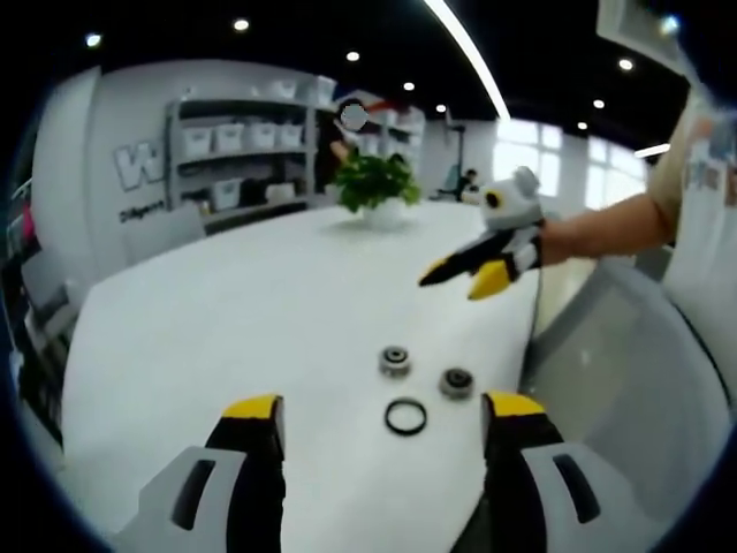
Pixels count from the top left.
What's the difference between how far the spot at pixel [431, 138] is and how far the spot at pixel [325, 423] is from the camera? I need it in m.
4.11 m
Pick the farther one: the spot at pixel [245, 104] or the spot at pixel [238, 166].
The spot at pixel [238, 166]
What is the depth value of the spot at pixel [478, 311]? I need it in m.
0.42 m
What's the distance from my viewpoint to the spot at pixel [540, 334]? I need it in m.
0.32 m
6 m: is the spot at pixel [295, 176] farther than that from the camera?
Nope
